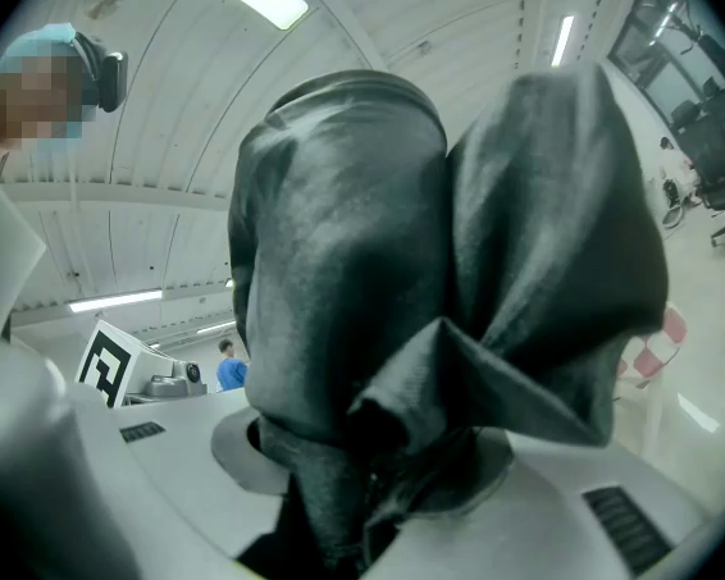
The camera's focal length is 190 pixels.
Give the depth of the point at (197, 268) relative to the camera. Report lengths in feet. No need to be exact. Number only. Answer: 8
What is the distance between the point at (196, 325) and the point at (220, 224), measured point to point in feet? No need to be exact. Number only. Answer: 12
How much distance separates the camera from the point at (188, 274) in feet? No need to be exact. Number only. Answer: 8
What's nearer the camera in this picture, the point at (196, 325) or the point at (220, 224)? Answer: point at (220, 224)
